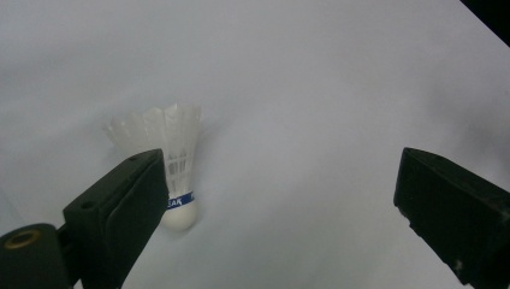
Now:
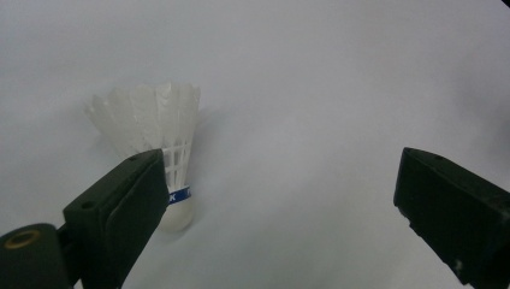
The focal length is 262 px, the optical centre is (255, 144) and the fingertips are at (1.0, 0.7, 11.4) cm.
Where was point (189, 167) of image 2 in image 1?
[192, 174]
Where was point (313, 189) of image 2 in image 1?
[304, 191]
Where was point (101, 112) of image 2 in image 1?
[119, 130]
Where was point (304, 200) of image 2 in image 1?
[296, 201]
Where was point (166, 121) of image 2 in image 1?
[173, 137]
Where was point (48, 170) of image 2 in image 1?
[69, 179]
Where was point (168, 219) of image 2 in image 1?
[173, 221]
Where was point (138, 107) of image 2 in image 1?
[150, 126]
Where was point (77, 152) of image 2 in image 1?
[94, 163]
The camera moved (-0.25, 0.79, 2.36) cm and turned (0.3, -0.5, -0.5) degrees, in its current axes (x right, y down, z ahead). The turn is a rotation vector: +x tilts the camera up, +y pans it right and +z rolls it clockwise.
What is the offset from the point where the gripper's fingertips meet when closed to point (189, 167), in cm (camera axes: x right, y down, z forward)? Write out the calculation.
Match in image 1: (192, 174)
Lens distortion: small
Without the rotation = (192, 174) rotated by (-0.3, 0.5, 0.5) degrees = (194, 175)
Parallax in y = 175 − 167 = 8 px, too small to triangulate
Estimated depth ≈ 17.7 cm
Right of the camera = (x − centre x) × depth / focal length = (189 − 255) × 17.7 / 262 = -4.5 cm
Down from the camera = (y − centre y) × depth / focal length = (167 − 144) × 17.7 / 262 = 1.6 cm
Offset = (right, down, depth) − fingertips = (-4.5, 1.6, 17.7) − (1.0, 0.7, 11.4) = (-5.5, 0.9, 6.3) cm
Would the fingertips close on that exact spot? no
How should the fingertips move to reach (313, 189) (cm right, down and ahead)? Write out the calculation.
Match in image 1: (304, 191)
Lens distortion: small
Without the rotation = (304, 191) rotated by (-0.3, 0.5, 0.5) degrees = (306, 193)
Parallax in x = 306 − 313 = -7 px, too small to triangulate
Estimated depth ≈ 19.5 cm
Right of the camera = (x − centre x) × depth / focal length = (313 − 255) × 19.5 / 262 = 4.3 cm
Down from the camera = (y − centre y) × depth / focal length = (189 − 144) × 19.5 / 262 = 3.3 cm
Offset = (right, down, depth) − fingertips = (4.3, 3.3, 19.5) − (1.0, 0.7, 11.4) = (3.3, 2.6, 8.1) cm
Would the fingertips close on that exact spot? no
